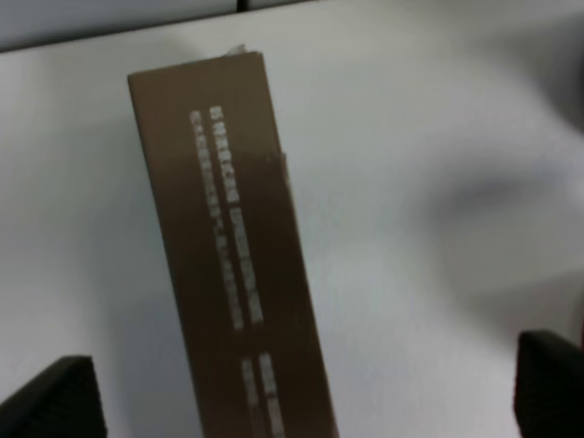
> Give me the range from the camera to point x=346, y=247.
24 cm
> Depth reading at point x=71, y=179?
23 cm
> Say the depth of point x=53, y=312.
22 cm
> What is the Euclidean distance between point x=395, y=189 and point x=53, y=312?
14 cm
